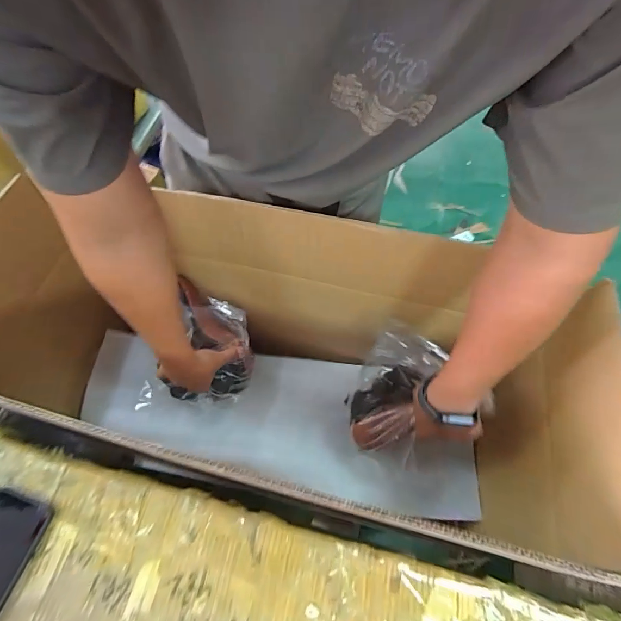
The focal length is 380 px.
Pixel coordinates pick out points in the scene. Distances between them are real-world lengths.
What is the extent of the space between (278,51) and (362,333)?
0.62 m

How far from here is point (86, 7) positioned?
7.94 inches

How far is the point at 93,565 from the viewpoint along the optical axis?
1.474ft

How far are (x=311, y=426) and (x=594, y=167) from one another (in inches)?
26.02

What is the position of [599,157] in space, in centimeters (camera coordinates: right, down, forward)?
(19.2, -10.4, 25.6)

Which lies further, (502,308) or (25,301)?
(25,301)

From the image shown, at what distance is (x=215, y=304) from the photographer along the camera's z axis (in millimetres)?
717

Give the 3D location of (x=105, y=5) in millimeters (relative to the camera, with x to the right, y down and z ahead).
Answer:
(-120, -178, 204)

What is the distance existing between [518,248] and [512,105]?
13.1 cm

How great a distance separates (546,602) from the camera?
44.1 cm

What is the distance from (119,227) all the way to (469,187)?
159.2 cm

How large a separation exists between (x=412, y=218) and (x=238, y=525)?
1.52 m

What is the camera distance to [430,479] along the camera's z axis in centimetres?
70.8

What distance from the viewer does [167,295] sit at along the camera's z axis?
17.63 inches

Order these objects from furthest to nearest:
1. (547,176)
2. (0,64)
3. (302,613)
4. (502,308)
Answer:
(302,613) > (502,308) > (547,176) > (0,64)

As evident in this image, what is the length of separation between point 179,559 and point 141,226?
1.230 feet

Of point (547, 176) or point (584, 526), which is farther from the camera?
point (584, 526)

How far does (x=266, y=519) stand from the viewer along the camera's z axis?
46.7 centimetres

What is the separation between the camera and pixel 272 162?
14.96 inches

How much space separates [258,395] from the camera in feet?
2.64

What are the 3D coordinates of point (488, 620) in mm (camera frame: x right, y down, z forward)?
(181, 315, 429)

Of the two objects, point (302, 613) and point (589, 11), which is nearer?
point (589, 11)

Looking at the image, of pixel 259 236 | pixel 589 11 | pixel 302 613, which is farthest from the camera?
pixel 259 236
